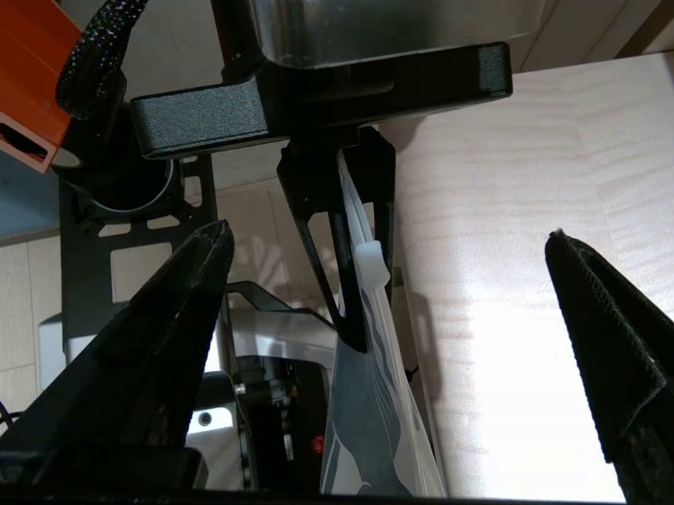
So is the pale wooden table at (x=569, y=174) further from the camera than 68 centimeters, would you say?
No.

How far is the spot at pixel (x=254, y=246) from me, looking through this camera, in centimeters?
Around 112.4 centimeters.

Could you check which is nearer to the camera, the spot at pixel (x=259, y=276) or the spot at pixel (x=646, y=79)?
The spot at pixel (x=646, y=79).

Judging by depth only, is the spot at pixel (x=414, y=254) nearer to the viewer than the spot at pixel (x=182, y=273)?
No.

